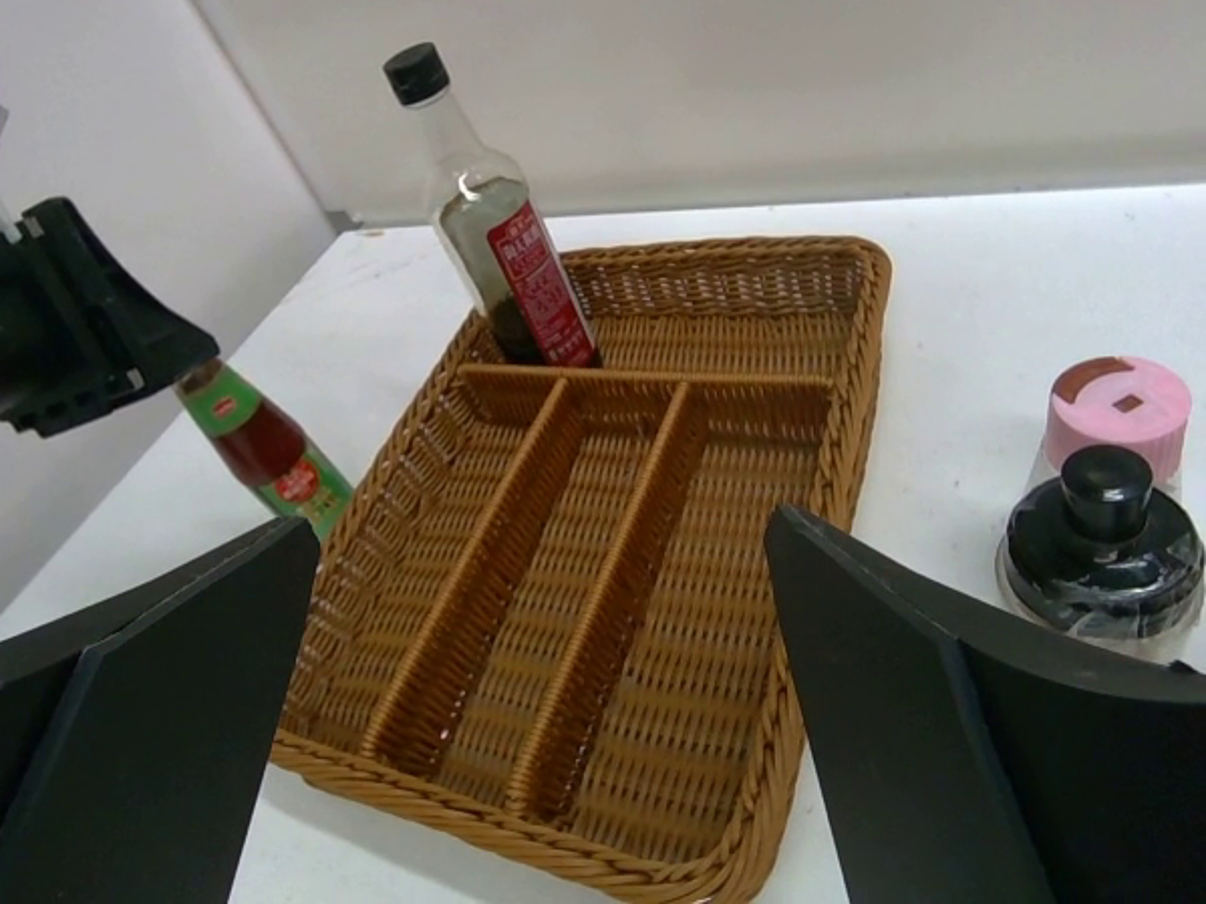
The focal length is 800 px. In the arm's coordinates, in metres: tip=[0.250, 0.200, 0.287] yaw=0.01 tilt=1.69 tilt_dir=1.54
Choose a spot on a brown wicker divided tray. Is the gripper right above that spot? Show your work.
Brown wicker divided tray: at (747, 794)
Spot straight below the gripper: (753, 873)
Offset right in the picture ≈ 0.002 m
Offset up in the picture ≈ 0.026 m
Picture right, in the arm's axes = (cos(yaw), sin(yaw)) = (cos(0.01), sin(0.01)) = (1.000, 0.010)
Picture up, in the arm's axes = (-sin(yaw), cos(yaw)) = (-0.010, 1.000)
Move = offset right × picture right + offset up × picture up = 0.002 × (1.000, 0.010) + 0.026 × (-0.010, 1.000) = (0.002, 0.026) m
Goal = tip + move = (0.250, 0.200) + (0.002, 0.026) = (0.252, 0.226) m
Distance to move = √(0.002² + 0.026²) = 0.026 m
Lined up (within 0.02 m)? 0.026 ≥ 0.02, so no
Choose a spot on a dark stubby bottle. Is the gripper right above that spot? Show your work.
Dark stubby bottle: at (1104, 538)
Spot straight below the gripper: (753, 873)
Offset right in the picture ≈ 0.139 m
Offset up in the picture ≈ 0.066 m
Picture right, in the arm's axes = (cos(yaw), sin(yaw)) = (cos(0.01), sin(0.01)) = (1.000, 0.010)
Picture up, in the arm's axes = (-sin(yaw), cos(yaw)) = (-0.010, 1.000)
Move = offset right × picture right + offset up × picture up = 0.139 × (1.000, 0.010) + 0.066 × (-0.010, 1.000) = (0.138, 0.067) m
Goal = tip + move = (0.250, 0.200) + (0.138, 0.067) = (0.388, 0.267) m
Distance to move = √(0.138² + 0.067²) = 0.153 m
Lined up (within 0.02 m)? 0.153 ≥ 0.02, so no
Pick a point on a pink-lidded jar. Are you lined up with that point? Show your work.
Pink-lidded jar: at (1118, 415)
Spot straight below the gripper: (753, 873)
Offset right in the picture ≈ 0.171 m
Offset up in the picture ≈ 0.124 m
Picture right, in the arm's axes = (cos(yaw), sin(yaw)) = (cos(0.01), sin(0.01)) = (1.000, 0.010)
Picture up, in the arm's axes = (-sin(yaw), cos(yaw)) = (-0.010, 1.000)
Move = offset right × picture right + offset up × picture up = 0.171 × (1.000, 0.010) + 0.124 × (-0.010, 1.000) = (0.170, 0.126) m
Goal = tip + move = (0.250, 0.200) + (0.170, 0.126) = (0.420, 0.326) m
Distance to move = √(0.170² + 0.126²) = 0.212 m
Lined up (within 0.02 m)? 0.212 ≥ 0.02, so no
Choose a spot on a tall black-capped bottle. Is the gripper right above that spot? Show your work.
Tall black-capped bottle: at (488, 210)
Spot straight below the gripper: (753, 873)
Offset right in the picture ≈ -0.073 m
Offset up in the picture ≈ 0.326 m
Picture right, in the arm's axes = (cos(yaw), sin(yaw)) = (cos(0.01), sin(0.01)) = (1.000, 0.010)
Picture up, in the arm's axes = (-sin(yaw), cos(yaw)) = (-0.010, 1.000)
Move = offset right × picture right + offset up × picture up = -0.073 × (1.000, 0.010) + 0.326 × (-0.010, 1.000) = (-0.076, 0.325) m
Goal = tip + move = (0.250, 0.200) + (-0.076, 0.325) = (0.174, 0.525) m
Distance to move = √((-0.076)² + 0.325²) = 0.334 m
Lined up (within 0.02 m)? 0.334 ≥ 0.02, so no
